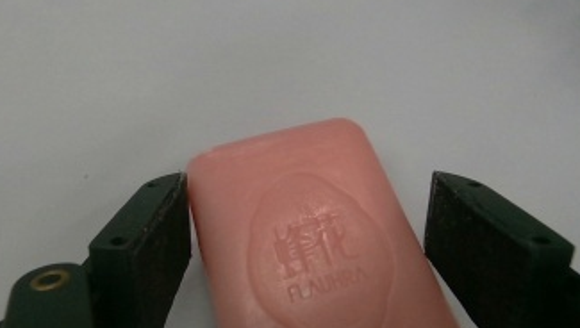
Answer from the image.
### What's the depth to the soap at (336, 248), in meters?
0.093 metres

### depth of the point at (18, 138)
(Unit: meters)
0.135 metres

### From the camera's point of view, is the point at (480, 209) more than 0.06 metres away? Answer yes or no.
Yes

